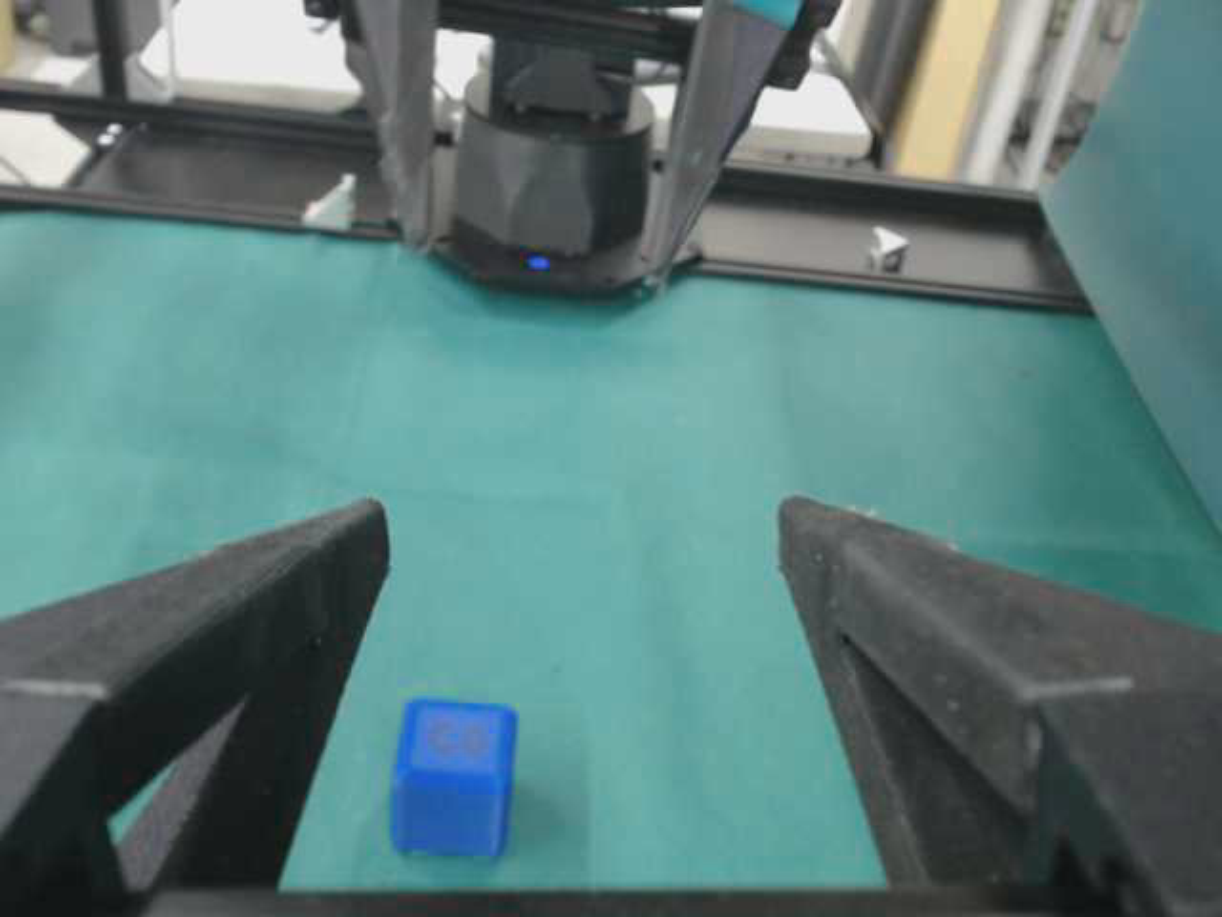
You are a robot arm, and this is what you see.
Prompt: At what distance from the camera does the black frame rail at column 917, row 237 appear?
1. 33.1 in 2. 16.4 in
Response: 1

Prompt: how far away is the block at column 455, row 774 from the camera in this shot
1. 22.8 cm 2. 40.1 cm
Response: 2

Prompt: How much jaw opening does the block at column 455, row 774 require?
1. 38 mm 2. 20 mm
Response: 1

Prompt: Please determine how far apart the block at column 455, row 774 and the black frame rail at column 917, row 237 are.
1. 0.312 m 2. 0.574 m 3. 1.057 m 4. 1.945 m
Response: 2

